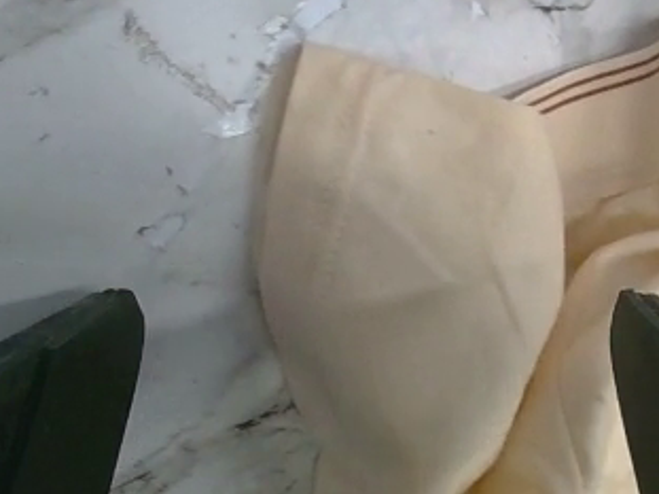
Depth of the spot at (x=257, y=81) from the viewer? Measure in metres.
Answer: 0.163
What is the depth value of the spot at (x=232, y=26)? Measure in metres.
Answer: 0.157
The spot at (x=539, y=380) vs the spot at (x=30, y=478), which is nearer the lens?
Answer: spot at (x=30, y=478)
